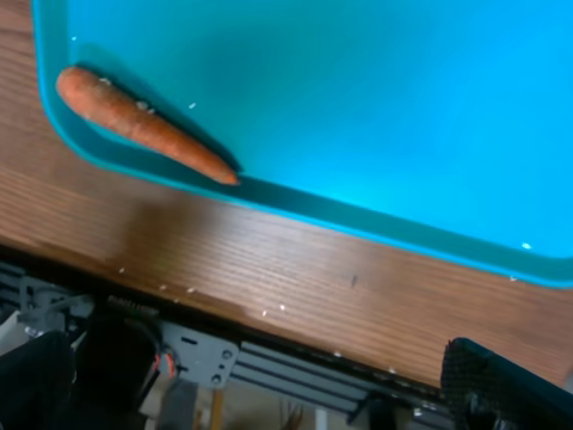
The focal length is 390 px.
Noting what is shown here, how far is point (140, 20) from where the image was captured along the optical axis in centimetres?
22.7

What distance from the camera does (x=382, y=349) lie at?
0.359 m

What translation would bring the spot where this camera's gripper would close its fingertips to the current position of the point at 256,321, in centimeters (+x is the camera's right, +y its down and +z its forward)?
(-2.1, 6.4, 26.1)

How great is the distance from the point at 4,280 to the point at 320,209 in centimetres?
28.5

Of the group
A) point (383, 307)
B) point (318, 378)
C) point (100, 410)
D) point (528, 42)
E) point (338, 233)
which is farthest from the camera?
point (318, 378)

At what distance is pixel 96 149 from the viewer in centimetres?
26.4

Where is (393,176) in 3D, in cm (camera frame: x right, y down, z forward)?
(7.2, -2.6, 26.8)

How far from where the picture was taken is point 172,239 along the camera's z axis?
1.029 ft

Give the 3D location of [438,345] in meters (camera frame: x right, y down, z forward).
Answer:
(0.134, 0.115, 0.350)

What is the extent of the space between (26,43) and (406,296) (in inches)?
13.11

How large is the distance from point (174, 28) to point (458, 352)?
0.226 metres

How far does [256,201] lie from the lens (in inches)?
10.80

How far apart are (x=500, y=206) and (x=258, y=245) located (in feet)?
0.572

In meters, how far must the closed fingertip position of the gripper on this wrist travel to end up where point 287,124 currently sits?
0.185

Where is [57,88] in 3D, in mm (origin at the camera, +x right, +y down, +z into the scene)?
(-140, -77, 227)

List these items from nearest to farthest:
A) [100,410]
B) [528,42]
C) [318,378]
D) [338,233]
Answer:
[528,42] < [100,410] < [338,233] < [318,378]

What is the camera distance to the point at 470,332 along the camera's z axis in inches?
13.32

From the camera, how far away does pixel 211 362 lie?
0.349 meters

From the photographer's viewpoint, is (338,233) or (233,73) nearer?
(233,73)

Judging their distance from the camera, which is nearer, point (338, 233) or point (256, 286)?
point (338, 233)

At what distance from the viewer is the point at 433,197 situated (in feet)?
0.898

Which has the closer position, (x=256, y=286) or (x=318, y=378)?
(x=256, y=286)

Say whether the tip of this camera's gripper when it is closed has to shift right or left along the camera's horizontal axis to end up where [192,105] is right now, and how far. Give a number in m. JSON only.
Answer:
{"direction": "left", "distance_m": 0.054}

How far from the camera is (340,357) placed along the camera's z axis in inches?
14.46

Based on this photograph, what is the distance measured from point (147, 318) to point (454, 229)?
25.5cm

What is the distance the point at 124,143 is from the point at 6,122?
0.093 meters

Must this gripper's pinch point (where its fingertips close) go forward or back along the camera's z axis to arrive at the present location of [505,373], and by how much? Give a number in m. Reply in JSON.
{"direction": "back", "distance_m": 0.018}
